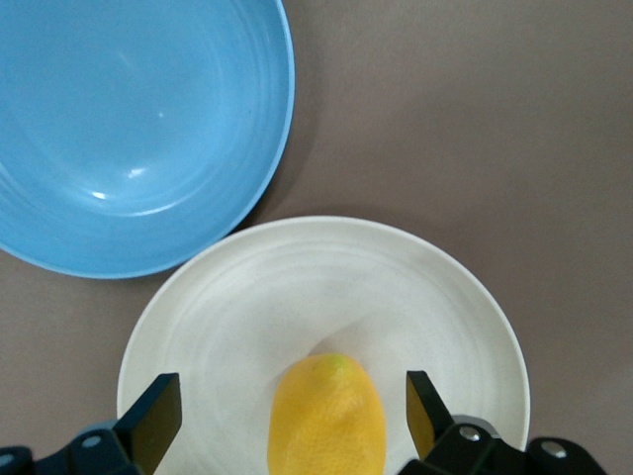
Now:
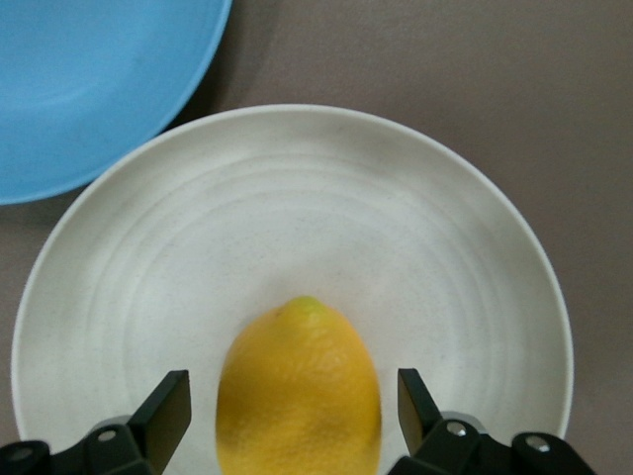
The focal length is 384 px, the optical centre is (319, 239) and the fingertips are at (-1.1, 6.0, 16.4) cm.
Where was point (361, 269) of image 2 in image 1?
[373, 325]
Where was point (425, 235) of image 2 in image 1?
[424, 301]
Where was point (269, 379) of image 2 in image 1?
[308, 418]
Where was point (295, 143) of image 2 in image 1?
[327, 235]
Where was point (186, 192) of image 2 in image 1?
[243, 266]
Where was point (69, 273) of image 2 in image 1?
[157, 325]
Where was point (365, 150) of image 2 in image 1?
[380, 243]
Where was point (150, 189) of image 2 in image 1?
[218, 265]
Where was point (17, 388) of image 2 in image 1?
[120, 407]
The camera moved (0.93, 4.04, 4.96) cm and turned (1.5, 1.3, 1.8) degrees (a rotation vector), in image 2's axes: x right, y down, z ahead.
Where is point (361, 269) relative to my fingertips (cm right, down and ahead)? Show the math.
In image 1: (373, 325)
Lens distortion: small
Without the rotation = (373, 325) rotated by (-1.5, -1.3, -1.8) degrees = (367, 334)
Shift in y = 334 − 269 = 65 px
Pixels from centre = 334 − 239 = 95 px
Depth = (focal length × move down − pixels from centre × move ahead) / shift = (384 × 4.04 − 95 × 4.96) / 65 = (1551.36 − 471.2) / 65 = 1080.16 / 65 = 16.6 cm
Right of the camera = (x − centre x) × depth / focal length = (361 − 319) × 16.6 / 384 = 1.8 cm
Down from the camera = (y − centre y) × depth / focal length = (269 − 239) × 16.6 / 384 = 1.3 cm
Offset = (right, down, depth) − fingertips = (1.8, 1.3, 16.6) − (-1.1, 6.0, 16.4) = (2.9, -4.7, 0.2) cm
Is that point where the fingertips would close? no
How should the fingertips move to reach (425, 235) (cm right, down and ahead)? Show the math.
In image 1: (424, 301)
Lens distortion: small
Without the rotation = (424, 301) rotated by (-1.5, -1.3, -1.8) degrees = (417, 308)
Shift in y = 308 − 235 = 73 px
Pixels from centre = 308 − 239 = 69 px
Depth = (focal length × move down − pixels from centre × move ahead) / shift = (384 × 4.04 − 69 × 4.96) / 73 = (1551.36 − 342.24) / 73 = 1209.12 / 73 = 16.6 cm
Right of the camera = (x − centre x) × depth / focal length = (425 − 319) × 16.6 / 384 = 4.6 cm
Down from the camera = (y − centre y) × depth / focal length = (235 − 239) × 16.6 / 384 = -0.2 cm
Offset = (right, down, depth) − fingertips = (4.6, -0.2, 16.6) − (-1.1, 6.0, 16.4) = (5.7, -6.2, 0.2) cm
Is that point where the fingertips would close? no
